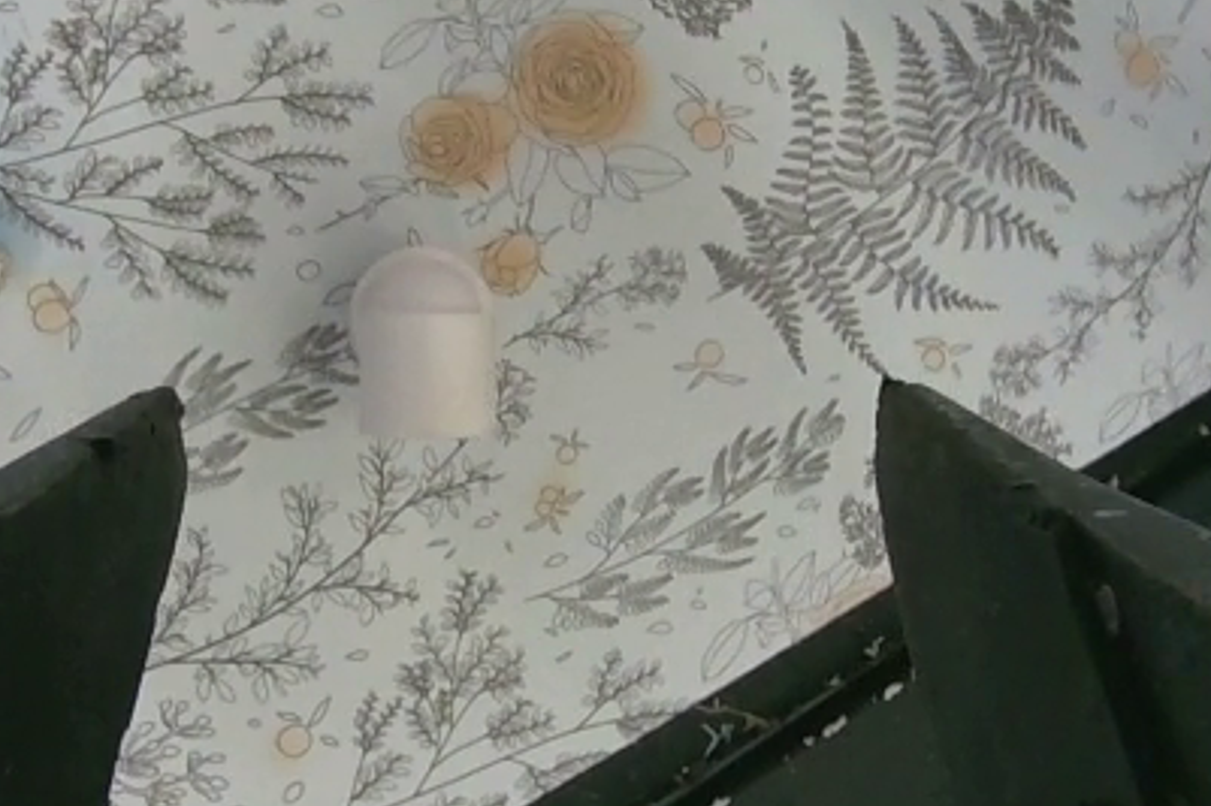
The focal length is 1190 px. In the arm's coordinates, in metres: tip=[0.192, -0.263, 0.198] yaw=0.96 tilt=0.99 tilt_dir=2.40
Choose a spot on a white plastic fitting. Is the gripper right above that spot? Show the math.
White plastic fitting: at (421, 303)
Going straight down, the gripper lands at: (419, 415)
Offset right in the picture ≈ 0.000 m
Offset up in the picture ≈ 0.027 m
Picture right, in the arm's axes = (cos(yaw), sin(yaw)) = (cos(0.96), sin(0.96)) = (0.574, 0.819)
Picture up, in the arm's axes = (-sin(yaw), cos(yaw)) = (-0.819, 0.574)
Move = offset right · picture right + offset up · picture up = 0.000 · (0.574, 0.819) + 0.027 · (-0.819, 0.574) = (-0.022, 0.015) m
Target = tip + move = (0.192, -0.263) + (-0.022, 0.015) = (0.170, -0.248) m
Distance to move = √((-0.022)² + 0.015²) = 0.027 m
Lined up (within 0.02 m)? 0.027 ≥ 0.02, so no
